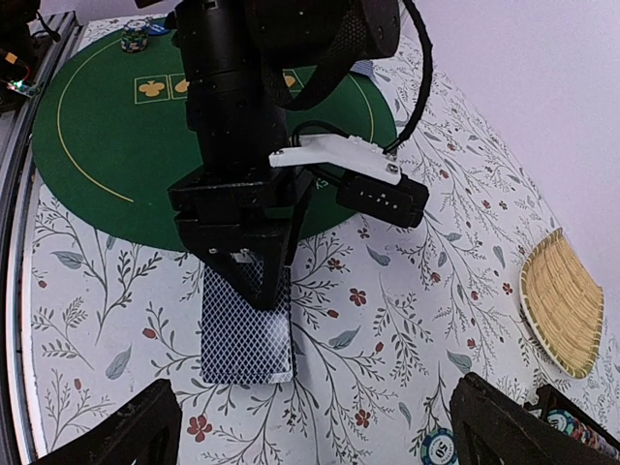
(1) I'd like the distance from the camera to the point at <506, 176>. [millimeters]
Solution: 468 millimeters
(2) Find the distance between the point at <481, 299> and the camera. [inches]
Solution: 12.6 inches
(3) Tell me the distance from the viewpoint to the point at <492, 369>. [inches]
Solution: 10.9 inches
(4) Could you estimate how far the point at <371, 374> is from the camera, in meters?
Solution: 0.248 meters
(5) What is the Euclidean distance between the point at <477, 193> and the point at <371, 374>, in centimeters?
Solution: 30.0 centimeters
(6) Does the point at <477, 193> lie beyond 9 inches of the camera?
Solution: Yes
